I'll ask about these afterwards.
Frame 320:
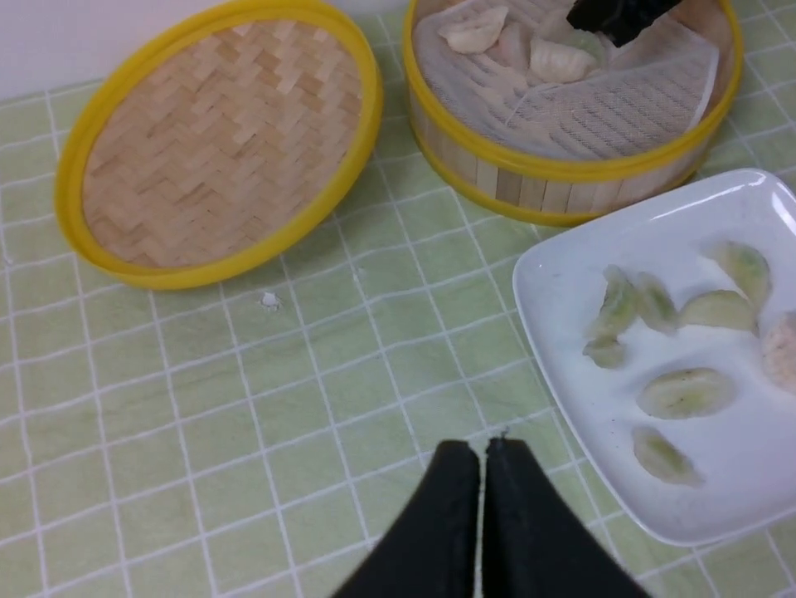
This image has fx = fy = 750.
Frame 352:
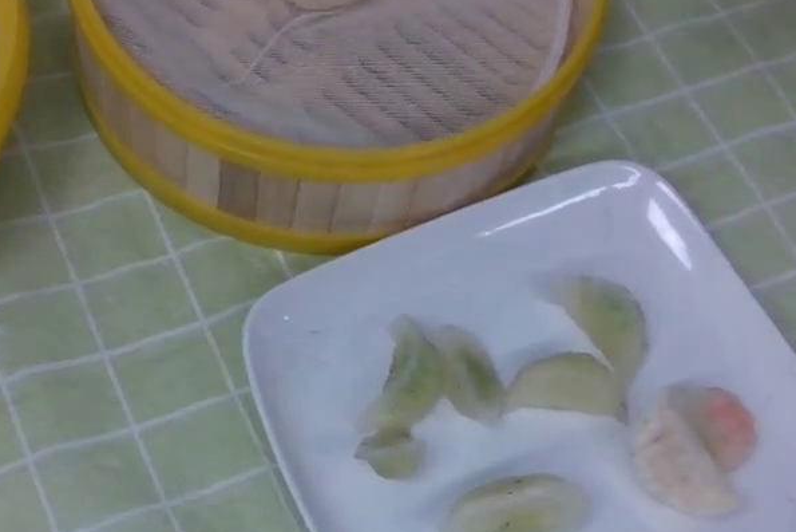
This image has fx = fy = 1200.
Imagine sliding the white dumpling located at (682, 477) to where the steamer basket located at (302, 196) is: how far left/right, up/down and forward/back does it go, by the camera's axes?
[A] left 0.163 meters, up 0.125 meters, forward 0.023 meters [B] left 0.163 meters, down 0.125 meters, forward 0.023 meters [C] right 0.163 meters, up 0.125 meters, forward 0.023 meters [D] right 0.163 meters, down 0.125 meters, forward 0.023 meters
[A] left 0.163 meters, up 0.125 meters, forward 0.023 meters
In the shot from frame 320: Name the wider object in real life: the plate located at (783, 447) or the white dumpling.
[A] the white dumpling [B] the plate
[B] the plate
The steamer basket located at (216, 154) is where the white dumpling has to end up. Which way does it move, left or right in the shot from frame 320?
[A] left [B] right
[A] left
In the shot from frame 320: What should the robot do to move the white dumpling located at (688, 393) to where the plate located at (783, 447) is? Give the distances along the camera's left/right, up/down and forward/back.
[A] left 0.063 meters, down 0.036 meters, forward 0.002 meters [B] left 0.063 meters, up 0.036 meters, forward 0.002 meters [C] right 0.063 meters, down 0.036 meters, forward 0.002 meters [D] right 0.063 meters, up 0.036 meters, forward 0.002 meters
[C] right 0.063 meters, down 0.036 meters, forward 0.002 meters
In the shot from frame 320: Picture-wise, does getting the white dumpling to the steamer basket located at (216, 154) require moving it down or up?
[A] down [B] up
[B] up
